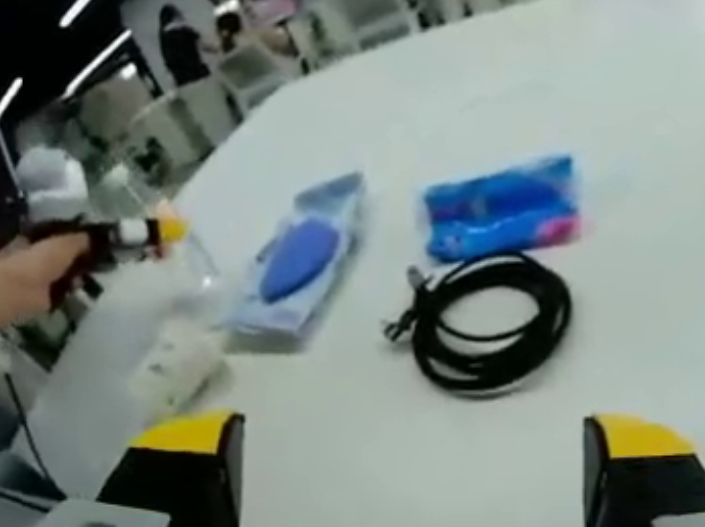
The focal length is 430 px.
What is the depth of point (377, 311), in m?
0.341
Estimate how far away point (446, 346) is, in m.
0.275
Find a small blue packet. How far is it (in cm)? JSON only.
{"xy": [515, 209], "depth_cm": 35.5}
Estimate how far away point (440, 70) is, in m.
0.780
